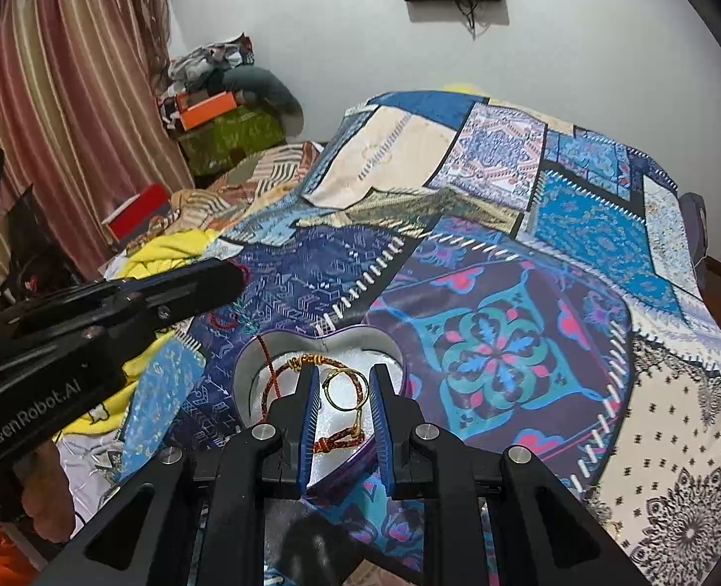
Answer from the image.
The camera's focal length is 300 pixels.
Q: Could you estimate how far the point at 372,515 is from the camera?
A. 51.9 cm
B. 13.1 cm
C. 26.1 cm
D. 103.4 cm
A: B
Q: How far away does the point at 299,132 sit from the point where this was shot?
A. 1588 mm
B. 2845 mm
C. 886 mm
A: A
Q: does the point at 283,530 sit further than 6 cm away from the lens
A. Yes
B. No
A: A
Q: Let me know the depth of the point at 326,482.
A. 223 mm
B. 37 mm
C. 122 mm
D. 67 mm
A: C
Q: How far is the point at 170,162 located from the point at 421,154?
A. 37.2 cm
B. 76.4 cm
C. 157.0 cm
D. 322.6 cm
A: C
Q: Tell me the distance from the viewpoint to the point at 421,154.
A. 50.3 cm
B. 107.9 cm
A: A
